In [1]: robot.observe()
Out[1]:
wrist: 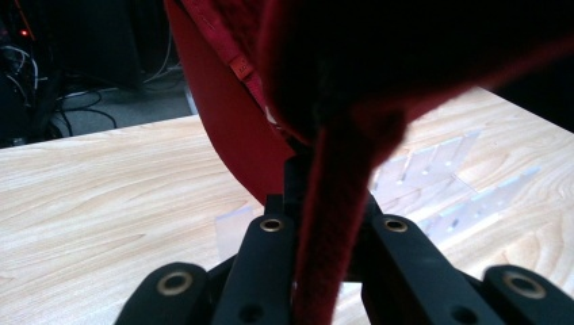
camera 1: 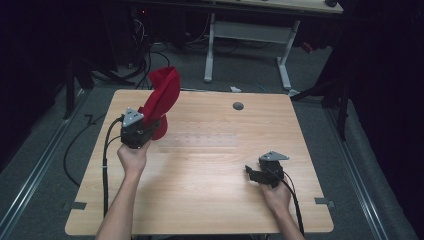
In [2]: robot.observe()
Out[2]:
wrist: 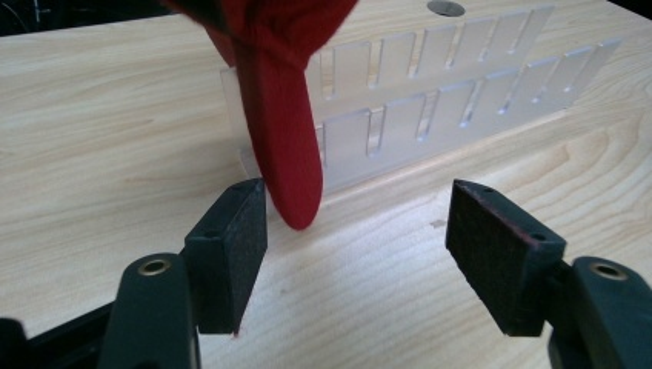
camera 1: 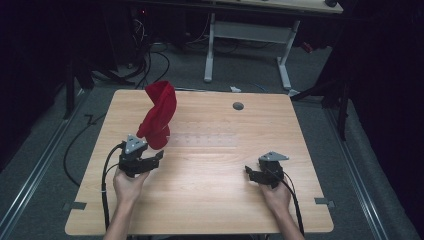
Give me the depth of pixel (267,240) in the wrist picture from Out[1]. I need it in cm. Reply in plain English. Its depth is about 6.9 cm.
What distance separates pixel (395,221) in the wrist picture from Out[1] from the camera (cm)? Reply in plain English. Maybe 7.7 cm.
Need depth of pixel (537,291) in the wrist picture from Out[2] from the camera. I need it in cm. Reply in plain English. It's roughly 7.3 cm from the lens.
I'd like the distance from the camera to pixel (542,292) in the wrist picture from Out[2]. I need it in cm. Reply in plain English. About 7.3 cm.
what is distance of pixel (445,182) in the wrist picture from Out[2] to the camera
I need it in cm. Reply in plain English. I'd say 28.6 cm.
